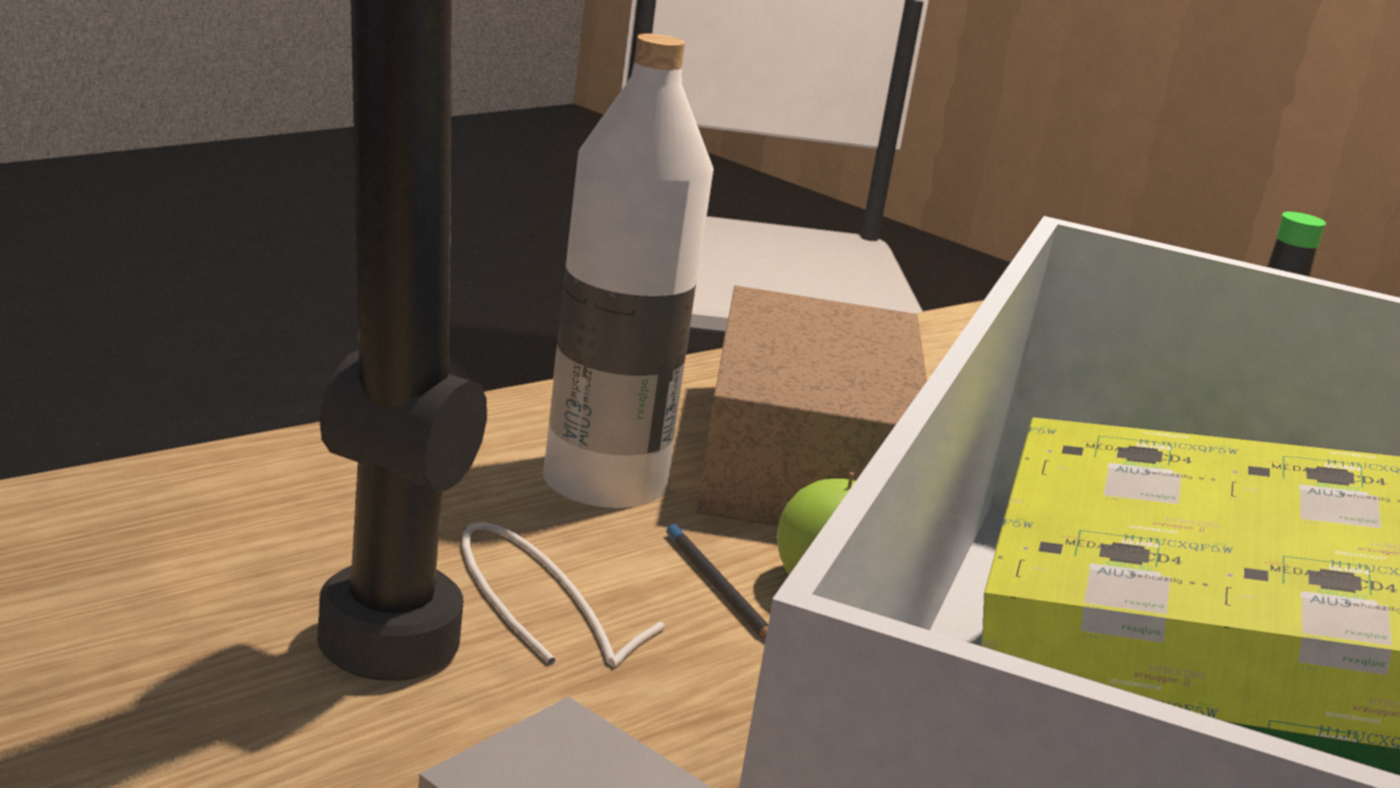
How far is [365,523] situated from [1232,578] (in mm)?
451

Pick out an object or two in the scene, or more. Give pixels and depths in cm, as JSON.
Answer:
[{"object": "bottle", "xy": [629, 289], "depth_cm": 101.2}]

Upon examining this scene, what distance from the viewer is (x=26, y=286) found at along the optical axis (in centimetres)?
296.0

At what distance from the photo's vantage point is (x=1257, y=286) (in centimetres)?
103.5

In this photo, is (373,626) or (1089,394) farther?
(1089,394)

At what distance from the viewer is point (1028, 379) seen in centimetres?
111.1

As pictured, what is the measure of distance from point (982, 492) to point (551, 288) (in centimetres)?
235.5

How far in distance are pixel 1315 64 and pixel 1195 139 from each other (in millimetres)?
313

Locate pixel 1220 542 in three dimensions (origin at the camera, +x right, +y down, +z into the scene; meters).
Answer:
(0.275, 0.078, 0.831)

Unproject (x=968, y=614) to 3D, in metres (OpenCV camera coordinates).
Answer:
(0.171, 0.140, 1.002)

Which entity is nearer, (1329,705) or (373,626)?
(1329,705)

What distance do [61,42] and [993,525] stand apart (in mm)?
3128

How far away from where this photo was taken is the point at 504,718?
837 millimetres

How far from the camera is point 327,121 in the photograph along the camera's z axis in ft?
13.921

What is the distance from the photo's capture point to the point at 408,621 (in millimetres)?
847

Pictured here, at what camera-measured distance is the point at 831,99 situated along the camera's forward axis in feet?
7.568

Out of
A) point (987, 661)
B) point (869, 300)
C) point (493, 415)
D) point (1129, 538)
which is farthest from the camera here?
point (869, 300)

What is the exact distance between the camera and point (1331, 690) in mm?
768
